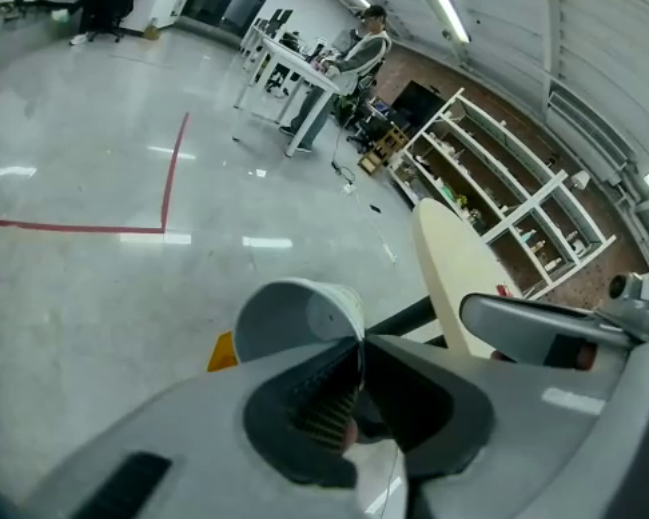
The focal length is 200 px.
(1) Quick sanity check: the spot at pixel (486, 134) more than 1.2 metres out from the camera?
Solution: Yes.
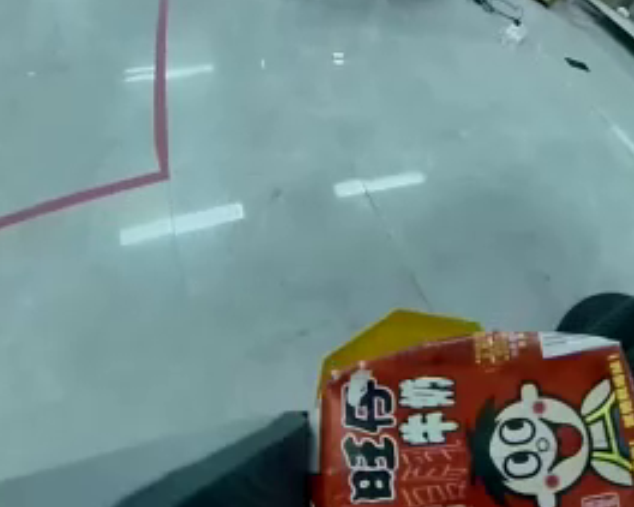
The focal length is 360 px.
(2) Quick sanity check: the spot at pixel (392, 193) more than 2 metres out from the camera?
Solution: No.
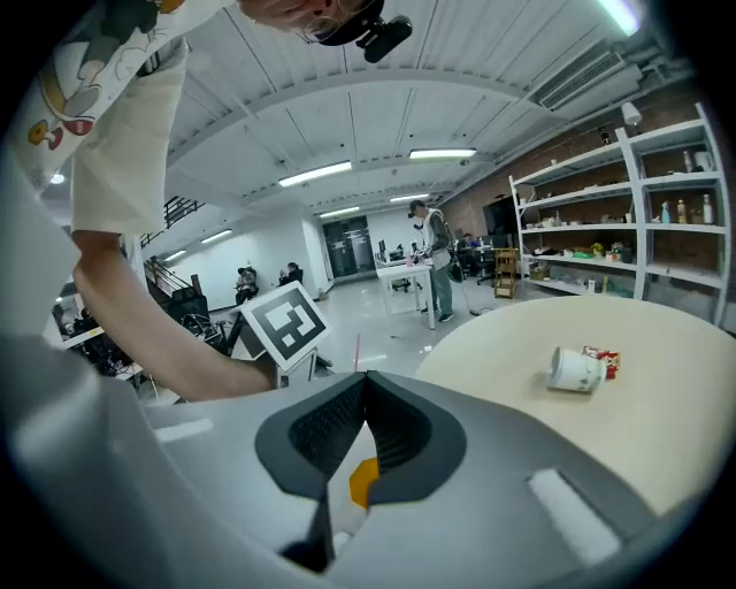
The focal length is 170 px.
(3) Quick sanity check: the spot at pixel (407, 293) more than 2 metres out from the camera?
Solution: Yes.
